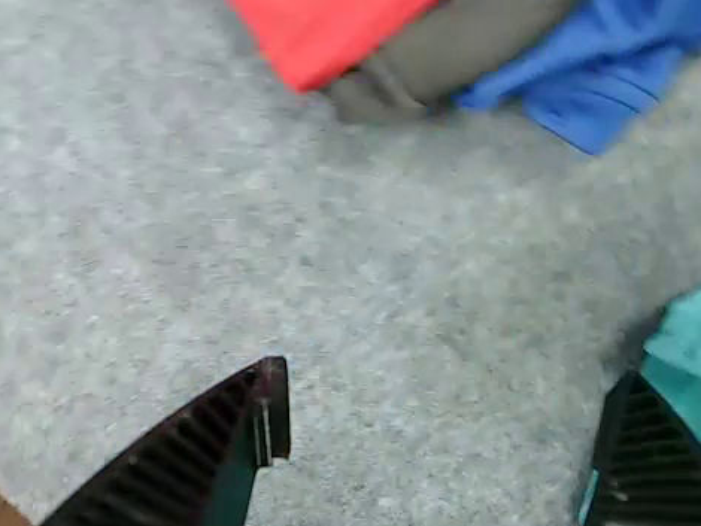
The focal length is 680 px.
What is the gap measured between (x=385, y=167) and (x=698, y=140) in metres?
0.104

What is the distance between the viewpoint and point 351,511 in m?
0.270

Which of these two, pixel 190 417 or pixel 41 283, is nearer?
pixel 190 417

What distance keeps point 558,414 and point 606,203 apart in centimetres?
8.3

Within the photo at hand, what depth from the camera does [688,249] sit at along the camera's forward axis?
9.64 inches

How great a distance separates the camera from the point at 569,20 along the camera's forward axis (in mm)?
174

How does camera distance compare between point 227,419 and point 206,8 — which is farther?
point 206,8

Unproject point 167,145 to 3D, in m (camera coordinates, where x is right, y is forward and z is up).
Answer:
(-0.060, 0.221, 0.039)

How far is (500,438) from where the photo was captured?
10.42 inches

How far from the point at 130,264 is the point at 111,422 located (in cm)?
6.5

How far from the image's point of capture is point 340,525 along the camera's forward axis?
27.2 cm

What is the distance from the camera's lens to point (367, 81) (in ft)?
0.635

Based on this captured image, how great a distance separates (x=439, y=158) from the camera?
0.228 metres

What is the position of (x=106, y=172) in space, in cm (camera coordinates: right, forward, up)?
(-8.1, 22.3, 3.0)

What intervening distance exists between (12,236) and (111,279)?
1.41 inches

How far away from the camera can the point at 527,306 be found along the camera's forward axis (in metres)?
0.248

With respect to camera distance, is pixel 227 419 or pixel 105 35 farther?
pixel 105 35
